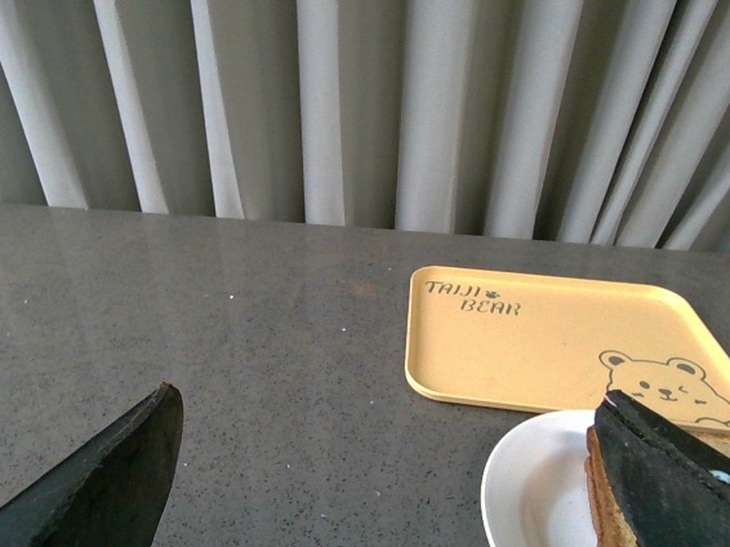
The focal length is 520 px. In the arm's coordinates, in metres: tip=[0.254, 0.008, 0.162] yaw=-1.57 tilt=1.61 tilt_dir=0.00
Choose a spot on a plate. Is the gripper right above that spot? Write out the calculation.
Plate: at (535, 499)
Where the gripper would land: below the image
Error right in the image: about 0.135 m
Error up in the image: about 0.164 m
Image right, in the arm's axes = (cos(yaw), sin(yaw)) = (cos(-1.57), sin(-1.57)) = (0.001, -1.000)
Image up, in the arm's axes = (-sin(yaw), cos(yaw)) = (1.000, 0.001)
Move = error right * image right + error up * image up = 0.135 * (0.001, -1.000) + 0.164 * (1.000, 0.001) = (0.164, -0.135) m
Goal = tip + move = (0.254, 0.008) + (0.164, -0.135) = (0.418, -0.127) m
Distance to move = sqrt(0.164^2 + (-0.135)^2) = 0.212 m
Lined up (within 0.02 m)? 0.212 >= 0.02, so no
